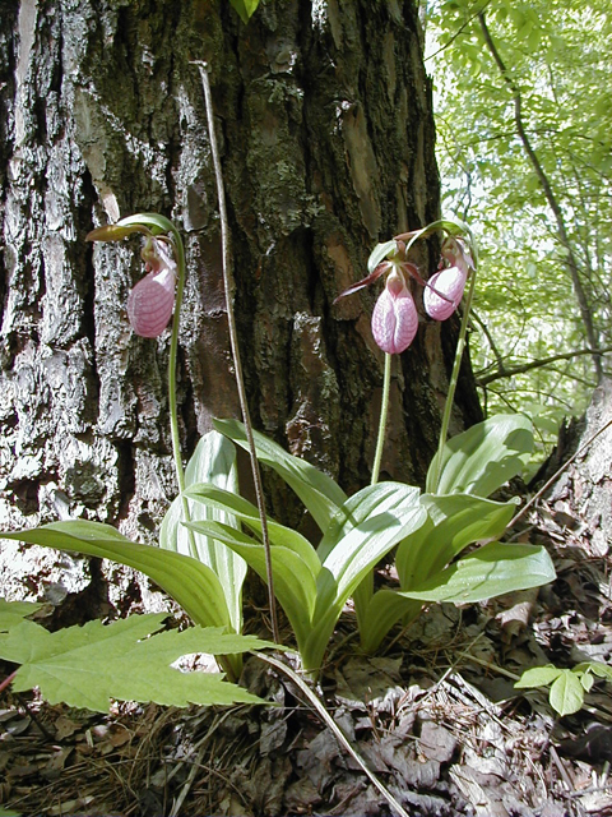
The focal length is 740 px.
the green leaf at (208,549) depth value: 50.2cm.
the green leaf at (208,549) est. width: 5.1cm.
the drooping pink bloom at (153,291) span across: 2.6cm.
